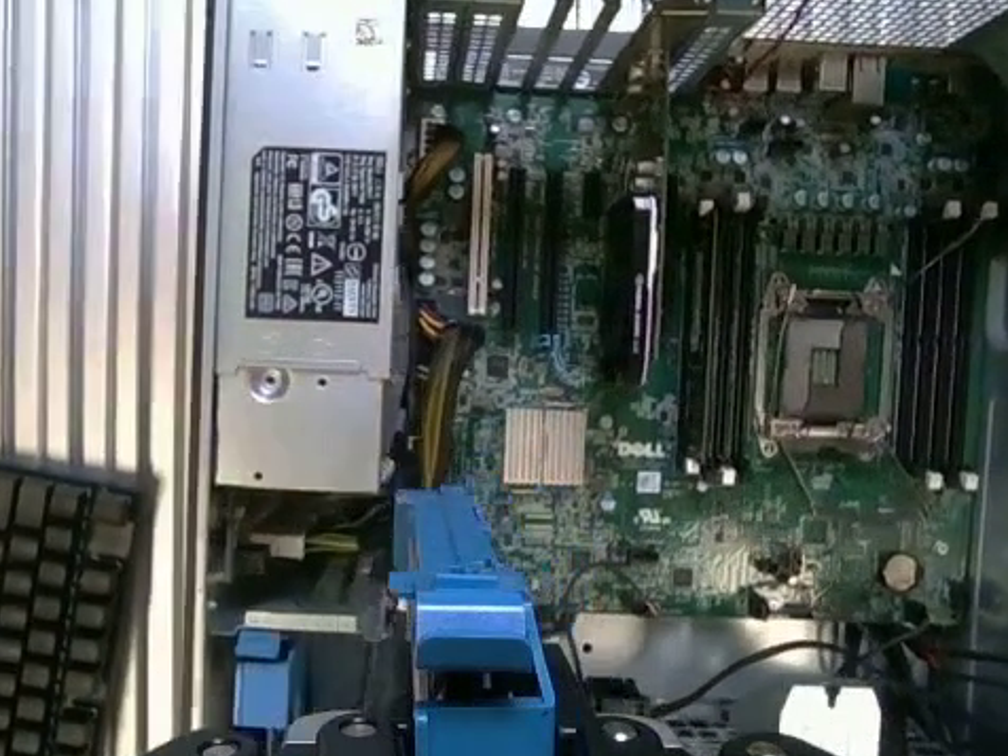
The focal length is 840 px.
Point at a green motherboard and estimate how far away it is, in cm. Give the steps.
Pixel: (657, 481)
Opposite edges: (698, 96), (698, 613)
Size in the image = 613 - 96 = 517 px
True size: about 29.0 cm
Depth = focal length * true size / size in the image = 840 * 29.0 / 517 = 47.1 cm
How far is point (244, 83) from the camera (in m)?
0.310
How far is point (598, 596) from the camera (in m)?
0.471
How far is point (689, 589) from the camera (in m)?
0.472
